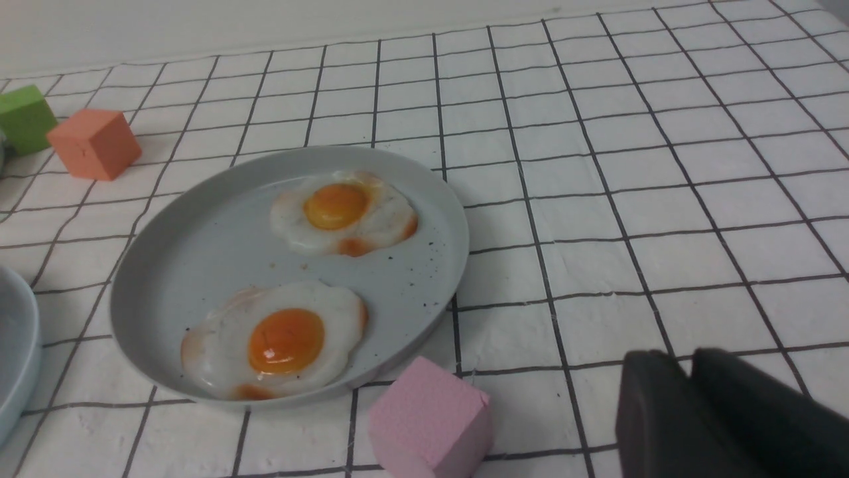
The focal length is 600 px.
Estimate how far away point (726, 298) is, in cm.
28.9
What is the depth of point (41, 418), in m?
0.279
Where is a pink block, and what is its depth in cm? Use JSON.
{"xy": [431, 419], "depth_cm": 21.1}
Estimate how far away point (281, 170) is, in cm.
38.7
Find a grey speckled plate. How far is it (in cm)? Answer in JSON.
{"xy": [199, 252], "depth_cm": 35.1}
